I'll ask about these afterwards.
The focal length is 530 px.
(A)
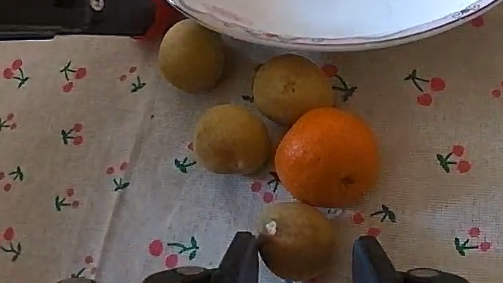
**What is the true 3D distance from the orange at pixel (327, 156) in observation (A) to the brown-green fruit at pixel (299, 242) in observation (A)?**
The distance is about 0.029 meters.

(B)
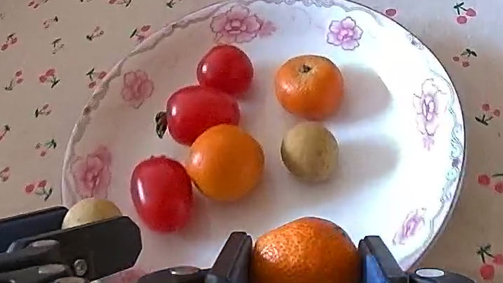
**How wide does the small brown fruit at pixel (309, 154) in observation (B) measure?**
Somewhere near 0.026 meters.

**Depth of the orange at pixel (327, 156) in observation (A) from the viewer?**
Estimated at 0.167 meters.

